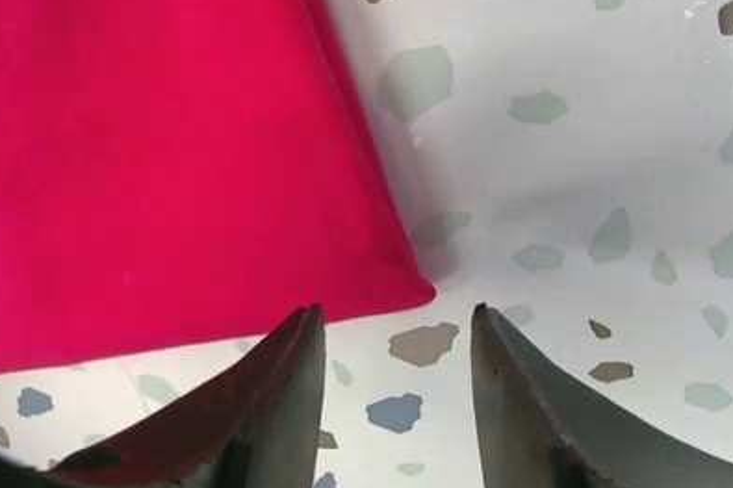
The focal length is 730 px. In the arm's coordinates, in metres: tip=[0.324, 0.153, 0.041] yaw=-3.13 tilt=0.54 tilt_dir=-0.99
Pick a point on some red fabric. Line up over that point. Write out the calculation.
Red fabric: at (80, 132)
Where the gripper would land: (438, 258)
Offset right in the picture ≈ -0.091 m
Offset up in the picture ≈ 0.027 m
Picture right, in the arm's axes = (cos(yaw), sin(yaw)) = (cos(-3.13), sin(-3.13)) = (-1.000, -0.012)
Picture up, in the arm's axes = (-sin(yaw), cos(yaw)) = (0.012, -1.000)
Move = offset right × picture right + offset up × picture up = -0.091 × (-1.000, -0.012) + 0.027 × (0.012, -1.000) = (0.091, -0.026) m
Target = tip + move = (0.324, 0.153) + (0.091, -0.026) = (0.415, 0.127) m
Distance to move = √(0.091² + (-0.026)²) = 0.095 m
Already lined up (within 0.02 m)? 0.095 ≥ 0.02, so no
